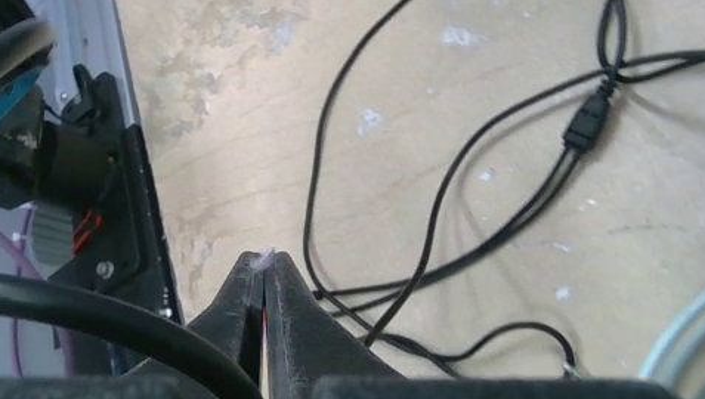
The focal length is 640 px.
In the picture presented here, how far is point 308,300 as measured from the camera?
110 mm

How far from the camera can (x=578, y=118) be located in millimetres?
319

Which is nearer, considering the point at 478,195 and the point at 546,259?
the point at 546,259

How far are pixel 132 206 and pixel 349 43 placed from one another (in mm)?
208

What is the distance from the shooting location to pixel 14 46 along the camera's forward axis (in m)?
0.103

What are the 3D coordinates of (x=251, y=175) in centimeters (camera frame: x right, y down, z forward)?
(-7.0, -1.7, 43.7)

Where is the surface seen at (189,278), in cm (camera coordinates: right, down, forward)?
(-11.5, 5.6, 44.3)

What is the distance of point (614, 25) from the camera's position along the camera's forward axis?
1.092ft

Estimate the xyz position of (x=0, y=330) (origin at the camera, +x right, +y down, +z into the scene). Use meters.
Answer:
(-0.317, 0.118, 0.542)

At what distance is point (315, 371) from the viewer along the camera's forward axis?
3.14 inches

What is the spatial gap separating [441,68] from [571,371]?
0.582 feet

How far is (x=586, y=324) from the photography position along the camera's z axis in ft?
0.997

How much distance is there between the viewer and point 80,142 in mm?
474

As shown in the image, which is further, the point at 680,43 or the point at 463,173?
the point at 463,173

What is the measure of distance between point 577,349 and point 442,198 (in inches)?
3.99

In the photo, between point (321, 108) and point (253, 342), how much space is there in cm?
33.6

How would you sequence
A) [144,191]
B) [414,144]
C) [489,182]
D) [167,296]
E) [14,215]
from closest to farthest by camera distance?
[489,182], [414,144], [167,296], [144,191], [14,215]

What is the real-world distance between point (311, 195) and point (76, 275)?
230 mm

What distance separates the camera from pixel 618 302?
0.299 m

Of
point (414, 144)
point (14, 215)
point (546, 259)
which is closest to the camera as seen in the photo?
point (546, 259)

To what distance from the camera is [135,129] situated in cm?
51.6

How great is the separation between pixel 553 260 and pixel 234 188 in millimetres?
220

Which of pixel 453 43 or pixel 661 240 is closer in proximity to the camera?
pixel 661 240
